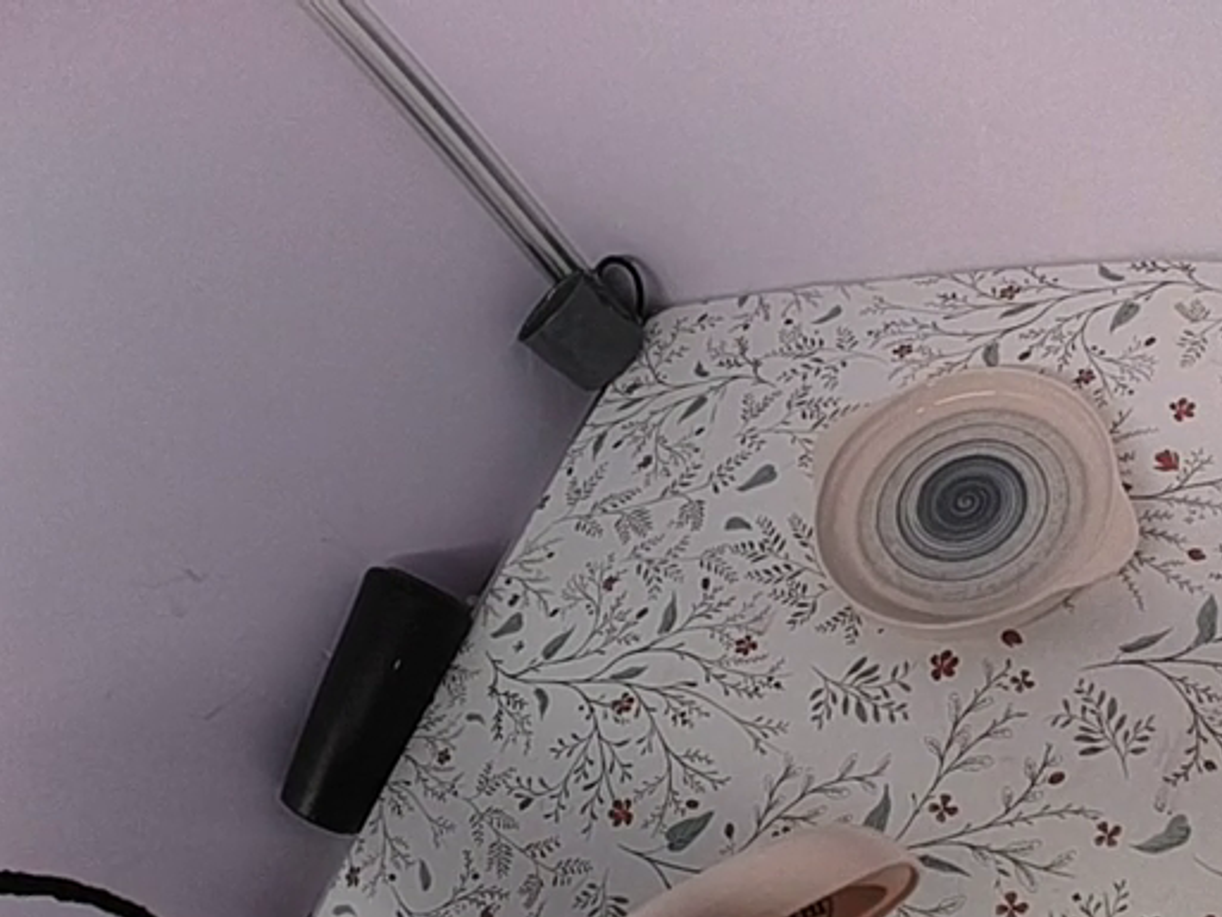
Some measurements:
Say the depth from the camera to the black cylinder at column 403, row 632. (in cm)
~61.6 centimetres

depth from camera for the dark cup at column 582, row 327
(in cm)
~72.6 centimetres

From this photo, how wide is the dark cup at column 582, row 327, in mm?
~122 millimetres

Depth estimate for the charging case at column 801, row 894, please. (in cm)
~9.6 centimetres

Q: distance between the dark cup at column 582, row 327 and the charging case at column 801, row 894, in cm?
~68.6 centimetres

